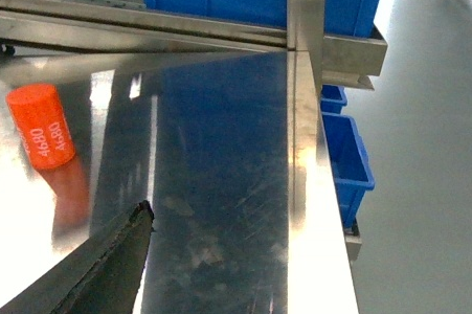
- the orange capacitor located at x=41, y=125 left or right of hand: left
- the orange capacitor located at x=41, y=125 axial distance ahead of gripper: 0.285 metres
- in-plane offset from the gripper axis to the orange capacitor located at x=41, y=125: left: 0.262 metres, down: 0.149 metres
